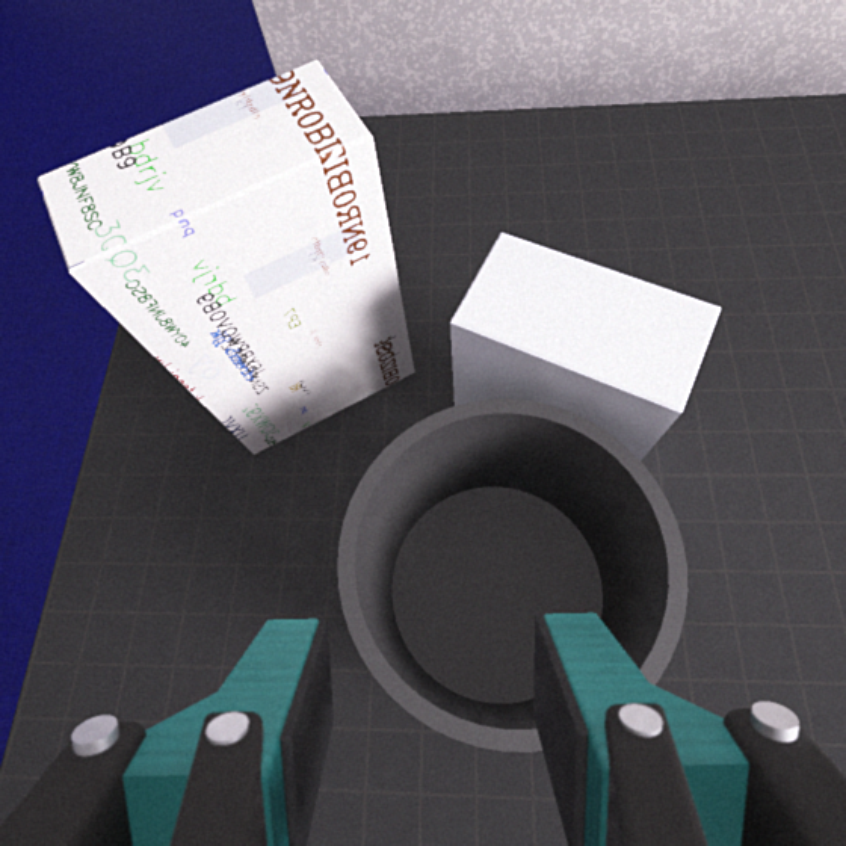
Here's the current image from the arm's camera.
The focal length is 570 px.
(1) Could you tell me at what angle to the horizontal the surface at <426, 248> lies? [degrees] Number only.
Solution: 0
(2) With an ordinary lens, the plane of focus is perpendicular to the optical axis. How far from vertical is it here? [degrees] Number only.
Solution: 67
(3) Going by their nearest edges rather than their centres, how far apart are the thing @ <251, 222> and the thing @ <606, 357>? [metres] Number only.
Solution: 0.03
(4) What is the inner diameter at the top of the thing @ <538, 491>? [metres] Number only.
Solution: 0.08
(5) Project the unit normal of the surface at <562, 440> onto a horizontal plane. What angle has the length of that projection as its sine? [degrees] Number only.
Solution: 90
